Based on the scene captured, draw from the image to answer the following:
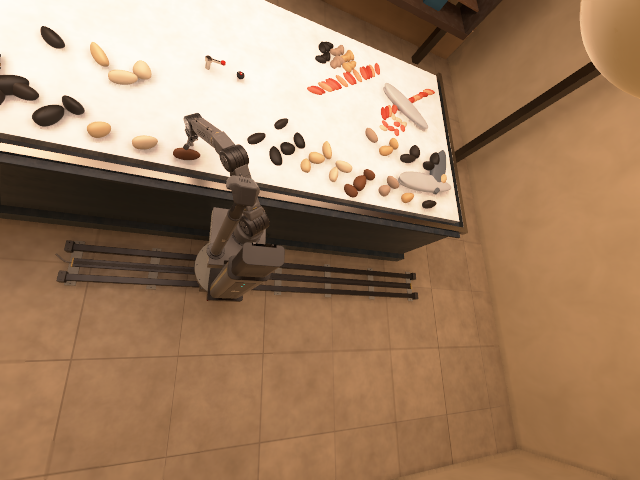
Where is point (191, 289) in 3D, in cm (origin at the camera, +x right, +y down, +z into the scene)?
(-95.4, 36.7, 229.6)

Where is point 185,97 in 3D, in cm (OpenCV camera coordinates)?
(-75.2, -79.7, 172.9)

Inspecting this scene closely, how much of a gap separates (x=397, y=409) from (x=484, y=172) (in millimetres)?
2976

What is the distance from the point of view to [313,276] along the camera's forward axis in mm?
2717

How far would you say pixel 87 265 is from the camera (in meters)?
2.045

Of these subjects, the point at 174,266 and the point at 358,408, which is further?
the point at 358,408

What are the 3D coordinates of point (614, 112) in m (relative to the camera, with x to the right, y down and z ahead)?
(2.628, -1.138, 2.760)

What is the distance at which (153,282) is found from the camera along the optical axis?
216.8 cm

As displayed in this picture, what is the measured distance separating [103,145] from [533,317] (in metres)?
3.857

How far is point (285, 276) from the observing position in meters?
2.605

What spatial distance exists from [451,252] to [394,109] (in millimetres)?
1879

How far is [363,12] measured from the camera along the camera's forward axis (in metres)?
4.006

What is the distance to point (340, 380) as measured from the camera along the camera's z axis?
8.471 ft

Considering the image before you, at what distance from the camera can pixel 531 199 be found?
10.946 feet

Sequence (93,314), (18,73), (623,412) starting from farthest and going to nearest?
1. (623,412)
2. (93,314)
3. (18,73)

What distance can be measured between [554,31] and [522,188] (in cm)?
169.2

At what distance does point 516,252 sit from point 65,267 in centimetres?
407.8

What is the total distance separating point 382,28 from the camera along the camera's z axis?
4217mm

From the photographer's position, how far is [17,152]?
1335mm

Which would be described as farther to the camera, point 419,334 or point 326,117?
point 419,334

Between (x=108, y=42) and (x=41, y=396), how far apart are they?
202.1 cm

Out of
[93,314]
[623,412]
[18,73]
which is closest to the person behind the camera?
[18,73]
